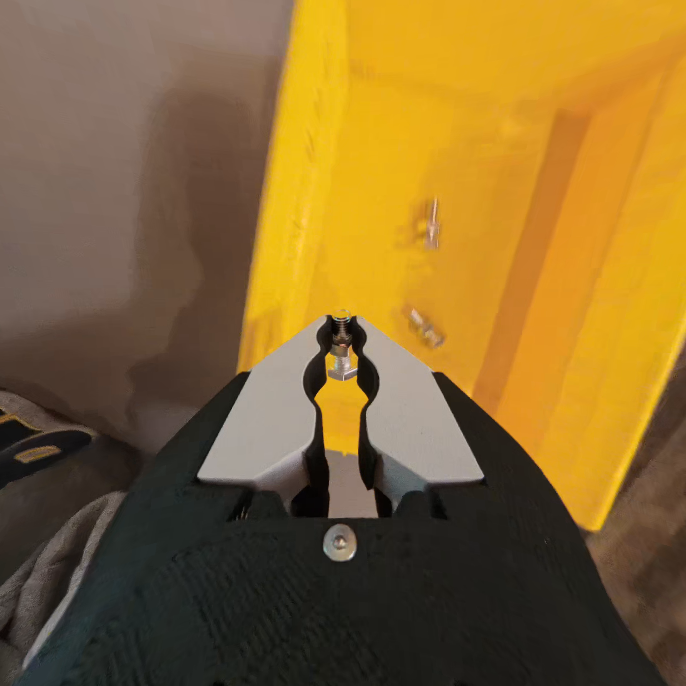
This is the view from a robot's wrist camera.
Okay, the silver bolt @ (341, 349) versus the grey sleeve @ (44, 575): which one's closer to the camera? silver bolt
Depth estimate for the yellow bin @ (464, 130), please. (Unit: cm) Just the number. 22.1
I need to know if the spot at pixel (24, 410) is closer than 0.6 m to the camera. Yes.
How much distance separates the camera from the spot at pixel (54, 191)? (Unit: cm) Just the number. 23.5
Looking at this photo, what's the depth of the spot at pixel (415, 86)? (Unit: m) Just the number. 0.216
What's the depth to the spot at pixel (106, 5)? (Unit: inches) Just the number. 8.4
